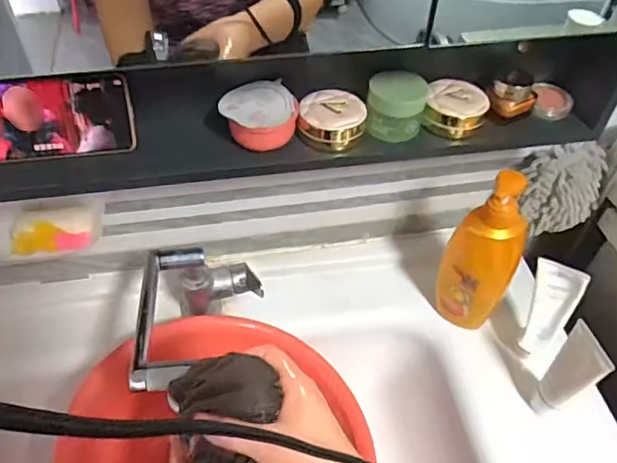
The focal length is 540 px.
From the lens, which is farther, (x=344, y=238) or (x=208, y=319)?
(x=344, y=238)

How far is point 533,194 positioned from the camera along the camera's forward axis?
730 millimetres

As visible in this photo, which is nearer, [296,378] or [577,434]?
[296,378]

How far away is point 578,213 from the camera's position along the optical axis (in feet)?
2.475

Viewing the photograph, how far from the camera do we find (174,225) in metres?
0.720

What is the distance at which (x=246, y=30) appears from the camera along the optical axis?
2.388ft

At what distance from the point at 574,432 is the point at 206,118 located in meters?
0.585

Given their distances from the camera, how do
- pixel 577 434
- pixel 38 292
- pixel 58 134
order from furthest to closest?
pixel 38 292 > pixel 577 434 > pixel 58 134

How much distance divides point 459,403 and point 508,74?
0.420 meters

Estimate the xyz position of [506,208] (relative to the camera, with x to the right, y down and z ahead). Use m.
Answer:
(0.227, -0.026, 0.619)

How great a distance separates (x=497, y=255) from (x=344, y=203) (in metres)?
0.228

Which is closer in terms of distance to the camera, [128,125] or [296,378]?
[296,378]

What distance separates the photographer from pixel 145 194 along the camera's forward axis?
686 millimetres

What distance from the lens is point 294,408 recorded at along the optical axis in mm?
372

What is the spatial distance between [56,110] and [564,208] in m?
0.634

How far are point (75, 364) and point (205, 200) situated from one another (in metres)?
0.278

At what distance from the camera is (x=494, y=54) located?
2.052ft

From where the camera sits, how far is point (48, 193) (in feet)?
1.841

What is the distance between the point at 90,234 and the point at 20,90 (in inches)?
7.23

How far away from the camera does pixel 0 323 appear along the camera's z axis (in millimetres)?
728

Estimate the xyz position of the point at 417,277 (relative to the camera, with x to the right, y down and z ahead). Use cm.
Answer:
(16.6, 7.0, 82.6)

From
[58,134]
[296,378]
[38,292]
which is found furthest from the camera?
[38,292]

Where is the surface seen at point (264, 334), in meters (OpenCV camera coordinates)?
(-0.061, 0.144, 0.751)
